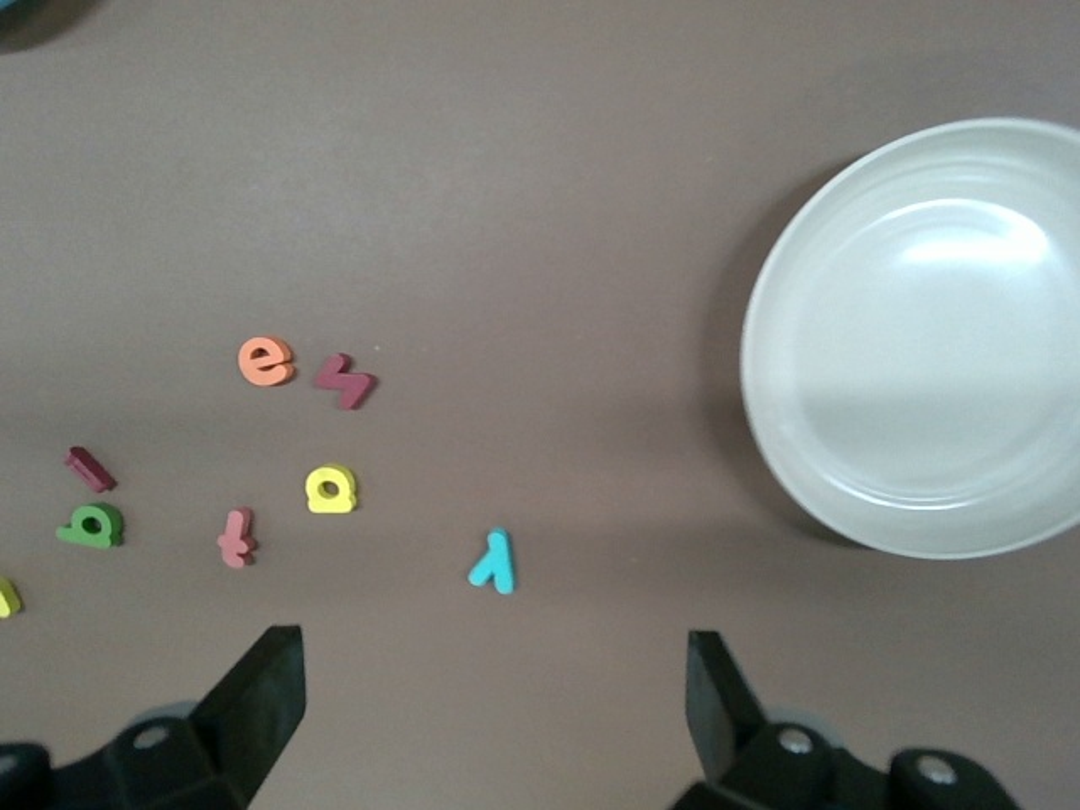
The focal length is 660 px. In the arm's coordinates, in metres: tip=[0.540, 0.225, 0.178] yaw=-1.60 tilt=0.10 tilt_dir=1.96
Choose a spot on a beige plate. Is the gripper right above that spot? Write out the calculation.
Beige plate: pixel (928, 338)
Where the gripper would land: (550, 467)
Gap right in the picture ≈ 0.184 m
Gap up in the picture ≈ 0.066 m
Picture right, in the arm's axes = (cos(yaw), sin(yaw)) = (cos(-1.60), sin(-1.60)) = (-0.029, -1.000)
Picture up, in the arm's axes = (-sin(yaw), cos(yaw)) = (1.000, -0.029)
Move = gap right × picture right + gap up × picture up = 0.184 × (-0.029, -1.000) + 0.066 × (1.000, -0.029) = (0.061, -0.186) m
Target = tip + move = (0.540, 0.225) + (0.061, -0.186) = (0.601, 0.039) m
Length of the move = √(0.061² + (-0.186)²) = 0.196 m
Lined up (within 0.02 m)? 0.196 ≥ 0.02, so no
